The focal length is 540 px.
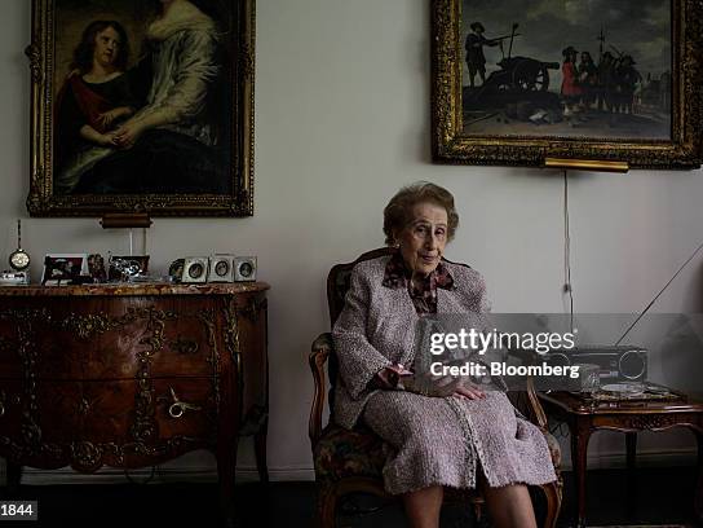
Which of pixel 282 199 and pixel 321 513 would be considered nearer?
pixel 321 513

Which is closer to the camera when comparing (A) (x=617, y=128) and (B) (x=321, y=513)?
(B) (x=321, y=513)

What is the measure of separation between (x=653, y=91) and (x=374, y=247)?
1604 millimetres

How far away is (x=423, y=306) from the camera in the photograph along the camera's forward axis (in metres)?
1.97

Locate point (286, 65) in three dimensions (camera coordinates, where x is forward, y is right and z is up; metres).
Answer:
(2.62, -0.32, 0.97)

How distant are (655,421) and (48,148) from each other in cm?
285

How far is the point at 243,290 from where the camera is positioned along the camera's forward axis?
6.95 feet

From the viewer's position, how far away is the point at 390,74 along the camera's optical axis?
2644mm

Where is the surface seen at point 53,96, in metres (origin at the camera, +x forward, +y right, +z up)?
(2.53, -1.41, 0.79)

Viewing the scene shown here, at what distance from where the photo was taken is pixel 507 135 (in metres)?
2.64

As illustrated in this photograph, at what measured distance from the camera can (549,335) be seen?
7.73 ft

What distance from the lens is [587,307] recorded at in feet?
8.91

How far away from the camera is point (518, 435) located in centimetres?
168

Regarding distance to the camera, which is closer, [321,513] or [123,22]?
[321,513]

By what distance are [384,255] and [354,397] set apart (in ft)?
2.14

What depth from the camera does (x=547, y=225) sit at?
106 inches

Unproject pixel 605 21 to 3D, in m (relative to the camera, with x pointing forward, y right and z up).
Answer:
(2.70, 1.26, 1.21)

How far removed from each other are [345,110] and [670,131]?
63.9 inches

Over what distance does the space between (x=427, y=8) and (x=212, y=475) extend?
98.7 inches

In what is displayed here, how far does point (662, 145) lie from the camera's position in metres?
2.70

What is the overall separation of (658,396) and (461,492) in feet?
3.33
